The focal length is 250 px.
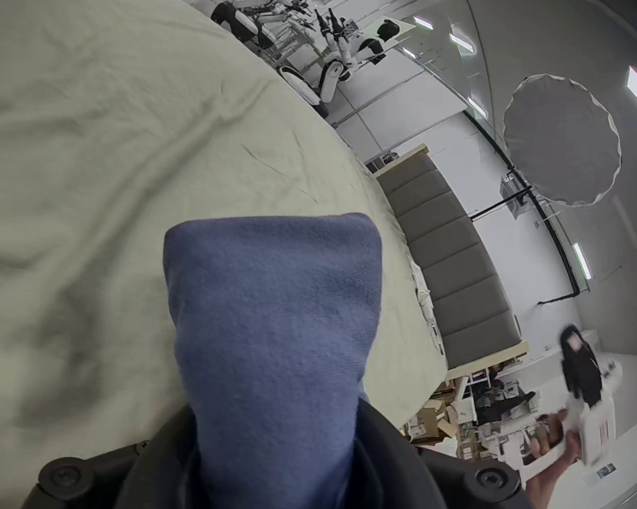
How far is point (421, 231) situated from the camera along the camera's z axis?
120.9cm

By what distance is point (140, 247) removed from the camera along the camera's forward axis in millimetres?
122

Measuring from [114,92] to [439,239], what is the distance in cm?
126.0

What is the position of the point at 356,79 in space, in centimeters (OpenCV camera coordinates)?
(72.8, -292.5, 357.4)

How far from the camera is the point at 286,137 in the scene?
0.441 meters

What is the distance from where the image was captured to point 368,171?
1.354 metres

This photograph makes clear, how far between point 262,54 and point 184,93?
170.92 inches

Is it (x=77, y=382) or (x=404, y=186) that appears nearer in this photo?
(x=77, y=382)

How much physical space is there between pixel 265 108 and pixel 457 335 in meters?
1.099

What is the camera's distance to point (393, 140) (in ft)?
9.366

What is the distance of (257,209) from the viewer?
0.246 m

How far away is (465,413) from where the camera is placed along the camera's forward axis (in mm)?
1614

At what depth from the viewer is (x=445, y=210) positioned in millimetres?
1166

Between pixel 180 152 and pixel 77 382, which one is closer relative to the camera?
pixel 77 382

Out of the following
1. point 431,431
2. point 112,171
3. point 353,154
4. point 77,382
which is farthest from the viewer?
point 431,431

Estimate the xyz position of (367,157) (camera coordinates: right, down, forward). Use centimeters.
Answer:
(64.3, -122.4, 303.6)

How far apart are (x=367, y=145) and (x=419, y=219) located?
2.222 m

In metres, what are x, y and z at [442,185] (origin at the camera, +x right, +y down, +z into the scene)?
(0.657, -0.365, 1.209)

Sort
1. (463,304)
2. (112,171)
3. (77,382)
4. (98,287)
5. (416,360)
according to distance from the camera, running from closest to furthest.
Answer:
(77,382) → (98,287) → (112,171) → (416,360) → (463,304)

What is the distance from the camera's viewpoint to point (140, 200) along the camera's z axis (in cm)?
13.3

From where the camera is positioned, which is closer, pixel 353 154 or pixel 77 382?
pixel 77 382

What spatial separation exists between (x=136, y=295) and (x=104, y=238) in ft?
0.123

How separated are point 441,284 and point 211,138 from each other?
3.656ft
